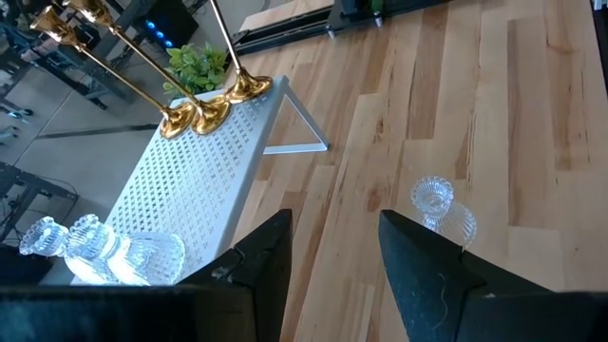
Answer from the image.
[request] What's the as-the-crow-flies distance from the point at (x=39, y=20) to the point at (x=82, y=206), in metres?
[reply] About 2.961 metres
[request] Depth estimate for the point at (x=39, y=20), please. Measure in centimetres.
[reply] About 32.1 centimetres
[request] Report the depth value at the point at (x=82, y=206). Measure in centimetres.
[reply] About 269.9 centimetres
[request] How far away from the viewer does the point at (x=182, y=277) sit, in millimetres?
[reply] About 300 millimetres
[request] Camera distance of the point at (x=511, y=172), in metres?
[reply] About 0.358 metres
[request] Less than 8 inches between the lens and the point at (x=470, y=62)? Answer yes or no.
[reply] No
